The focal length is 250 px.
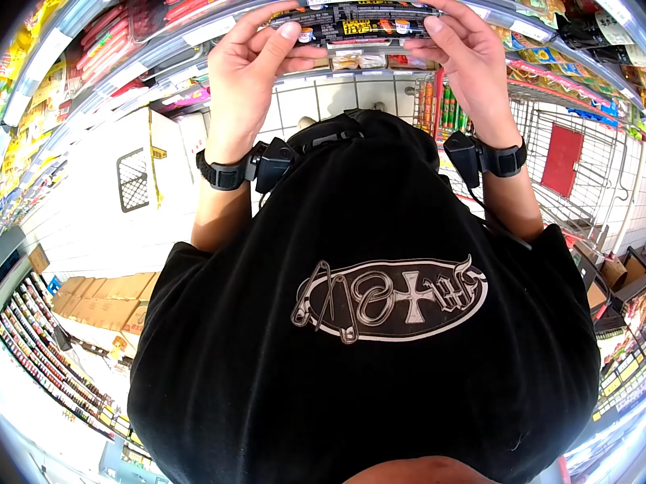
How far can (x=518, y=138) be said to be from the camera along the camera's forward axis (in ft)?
0.600

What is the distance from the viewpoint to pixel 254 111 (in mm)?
184

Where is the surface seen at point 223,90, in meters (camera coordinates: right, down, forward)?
(-0.084, -0.126, 0.169)

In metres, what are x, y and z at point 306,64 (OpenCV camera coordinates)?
(-0.017, -0.153, 0.176)

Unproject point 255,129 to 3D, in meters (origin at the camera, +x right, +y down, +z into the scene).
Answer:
(-0.066, -0.108, 0.218)

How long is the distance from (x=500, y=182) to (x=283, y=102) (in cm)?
124.0

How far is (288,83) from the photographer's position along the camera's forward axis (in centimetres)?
105.6

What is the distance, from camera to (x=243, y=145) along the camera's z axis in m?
0.223

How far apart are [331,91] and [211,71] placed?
117.4 centimetres

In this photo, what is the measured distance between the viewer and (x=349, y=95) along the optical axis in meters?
1.129

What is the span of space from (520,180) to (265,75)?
0.279m

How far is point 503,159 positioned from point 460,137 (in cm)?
5.3

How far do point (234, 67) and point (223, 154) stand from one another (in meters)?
0.084

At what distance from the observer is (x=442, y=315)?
148 mm

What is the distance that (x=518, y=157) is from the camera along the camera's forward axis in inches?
7.54

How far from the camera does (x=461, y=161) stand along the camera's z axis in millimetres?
231

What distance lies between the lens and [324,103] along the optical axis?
45.67 inches

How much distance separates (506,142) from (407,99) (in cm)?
113.9
